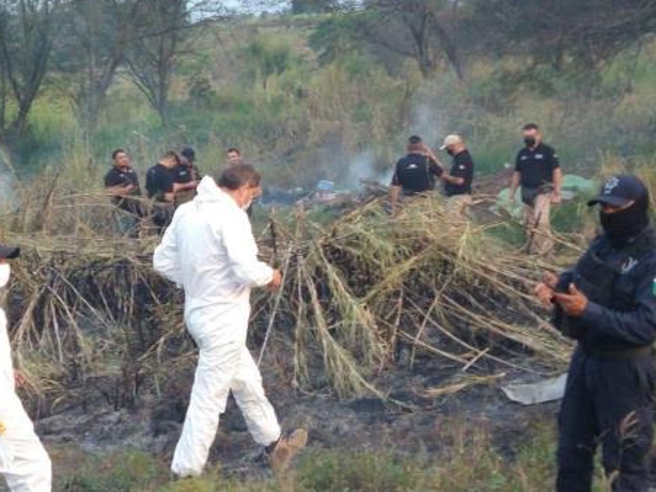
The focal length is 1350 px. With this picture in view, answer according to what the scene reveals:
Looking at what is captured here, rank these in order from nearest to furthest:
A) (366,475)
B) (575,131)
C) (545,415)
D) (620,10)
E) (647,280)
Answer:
(647,280), (366,475), (545,415), (620,10), (575,131)

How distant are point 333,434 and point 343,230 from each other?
74.5 inches

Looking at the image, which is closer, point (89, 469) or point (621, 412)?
point (621, 412)

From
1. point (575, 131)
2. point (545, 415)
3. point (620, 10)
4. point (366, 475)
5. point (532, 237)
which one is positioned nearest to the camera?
point (366, 475)

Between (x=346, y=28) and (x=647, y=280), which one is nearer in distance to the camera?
(x=647, y=280)

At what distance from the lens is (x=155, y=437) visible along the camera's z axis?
27.4ft

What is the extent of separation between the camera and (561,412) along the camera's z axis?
555 cm

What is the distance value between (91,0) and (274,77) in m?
9.41

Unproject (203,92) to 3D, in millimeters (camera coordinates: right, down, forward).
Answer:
(-2970, -3666, 31938)

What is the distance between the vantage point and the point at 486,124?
79.9ft

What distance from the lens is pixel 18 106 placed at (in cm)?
2513

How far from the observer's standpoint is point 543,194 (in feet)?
44.9

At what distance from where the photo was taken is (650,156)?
1980cm

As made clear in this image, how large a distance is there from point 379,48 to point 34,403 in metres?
24.7

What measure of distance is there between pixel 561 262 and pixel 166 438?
3.23 metres

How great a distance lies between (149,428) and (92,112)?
1710cm

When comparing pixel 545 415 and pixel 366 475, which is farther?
pixel 545 415

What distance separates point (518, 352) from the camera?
29.3ft

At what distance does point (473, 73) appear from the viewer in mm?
27856

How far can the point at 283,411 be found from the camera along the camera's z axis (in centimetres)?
851

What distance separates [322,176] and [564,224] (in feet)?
35.0

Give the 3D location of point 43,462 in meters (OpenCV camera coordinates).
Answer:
(-1.29, 0.98, 6.10)

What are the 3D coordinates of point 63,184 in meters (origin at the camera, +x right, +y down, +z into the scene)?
(-2.64, -0.62, 13.32)
